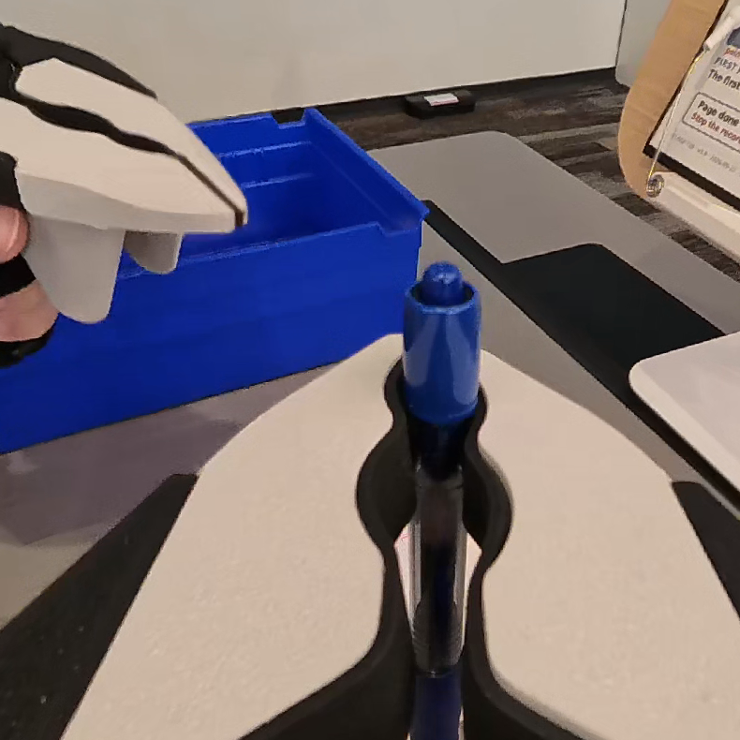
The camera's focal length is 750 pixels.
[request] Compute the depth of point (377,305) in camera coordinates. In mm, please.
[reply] 502 mm.
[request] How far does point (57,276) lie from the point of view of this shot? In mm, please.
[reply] 249 mm.
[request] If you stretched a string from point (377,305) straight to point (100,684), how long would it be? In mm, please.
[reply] 439 mm.
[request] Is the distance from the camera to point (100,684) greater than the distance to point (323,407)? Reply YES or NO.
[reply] NO.
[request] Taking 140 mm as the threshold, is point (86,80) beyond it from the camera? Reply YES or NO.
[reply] YES.
